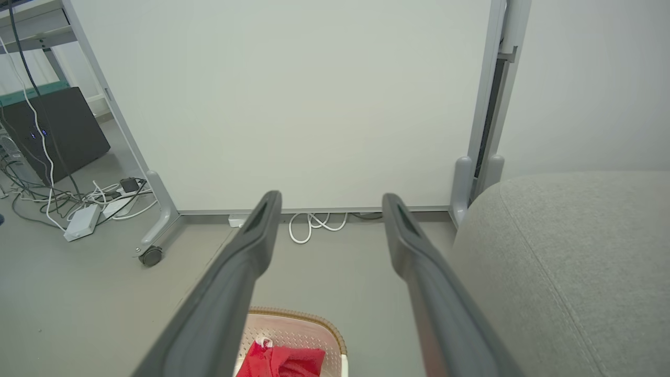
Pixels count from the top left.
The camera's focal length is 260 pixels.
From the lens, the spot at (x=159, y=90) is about 67.3 cm away.
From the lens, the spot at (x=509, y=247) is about 31.3 cm away.
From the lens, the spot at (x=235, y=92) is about 65.4 cm away.
